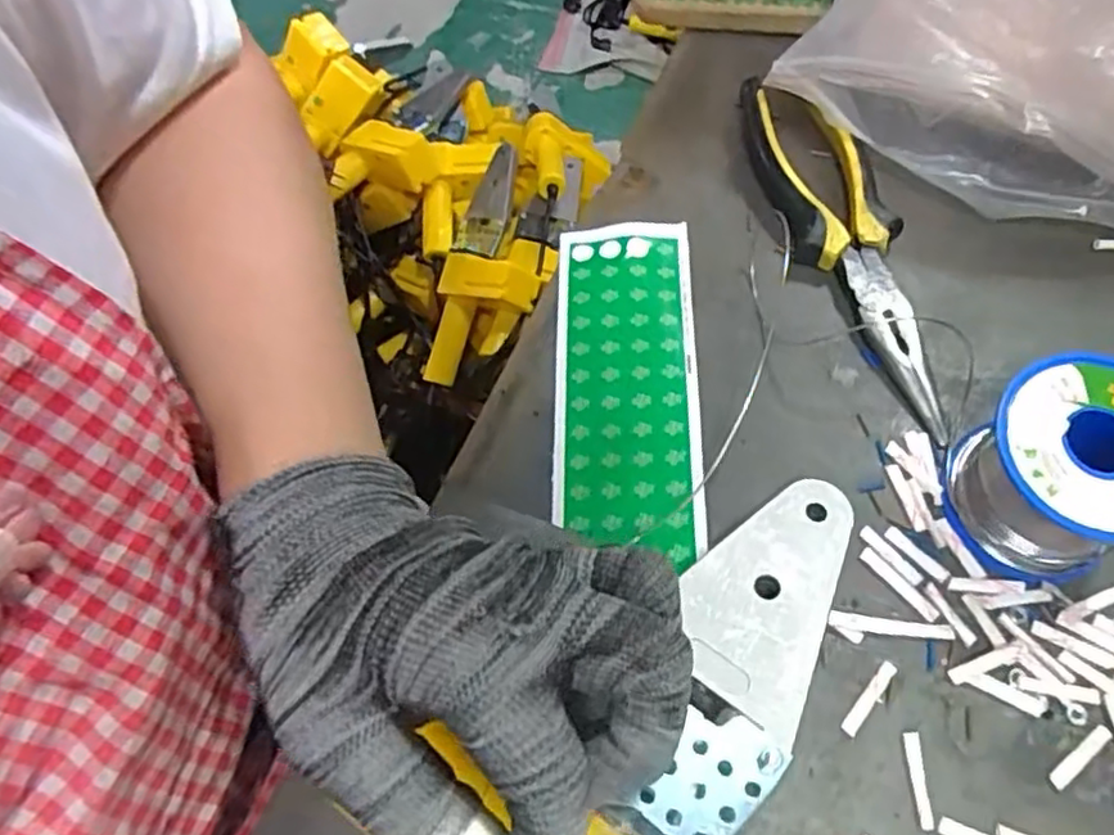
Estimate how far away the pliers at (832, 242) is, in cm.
35.7
